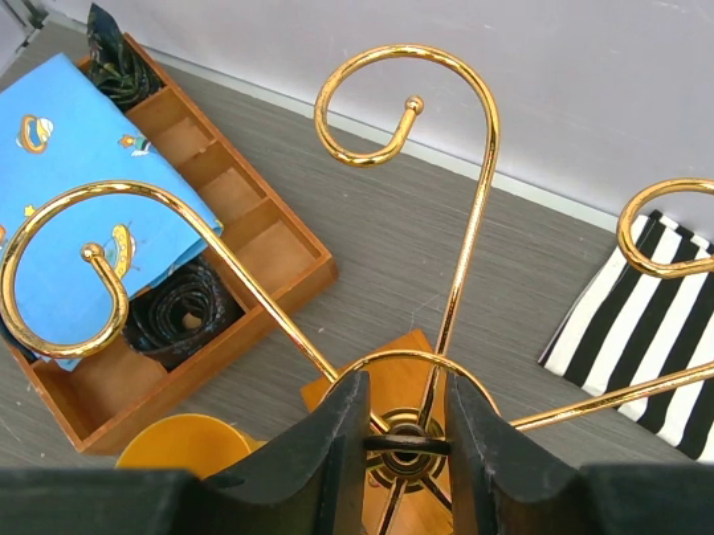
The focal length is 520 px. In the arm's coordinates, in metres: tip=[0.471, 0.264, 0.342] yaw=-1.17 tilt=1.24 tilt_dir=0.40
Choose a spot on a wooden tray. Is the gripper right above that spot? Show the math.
Wooden tray: pixel (282, 252)
Spot straight below the gripper: (405, 476)
Gap right in the picture ≈ -0.122 m
Gap up in the picture ≈ 0.210 m
Picture right, in the arm's axes = (cos(yaw), sin(yaw)) = (cos(-1.17), sin(-1.17)) = (0.390, -0.921)
Picture up, in the arm's axes = (-sin(yaw), cos(yaw)) = (0.921, 0.390)
Move = gap right × picture right + gap up × picture up = -0.122 × (0.390, -0.921) + 0.210 × (0.921, 0.390) = (0.146, 0.194) m
Target = tip + move = (0.471, 0.264) + (0.146, 0.194) = (0.617, 0.458) m
Length of the move = √(0.146² + 0.194²) = 0.243 m
Lined up (within 0.02 m)? 0.243 ≥ 0.02, so no
